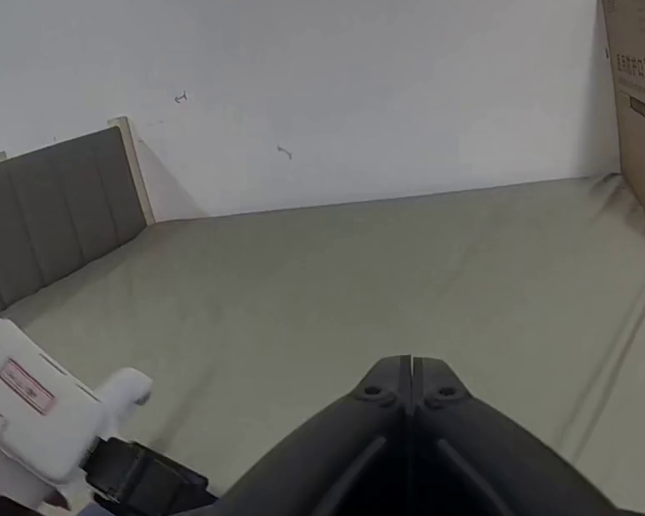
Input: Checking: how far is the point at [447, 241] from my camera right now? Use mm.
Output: Around 908 mm.
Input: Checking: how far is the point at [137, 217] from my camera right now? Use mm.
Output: Around 1577 mm.
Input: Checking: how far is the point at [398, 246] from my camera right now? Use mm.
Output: Around 941 mm.
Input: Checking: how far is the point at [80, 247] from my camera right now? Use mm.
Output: Around 1343 mm.
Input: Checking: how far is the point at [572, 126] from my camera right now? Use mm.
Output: Around 1040 mm.
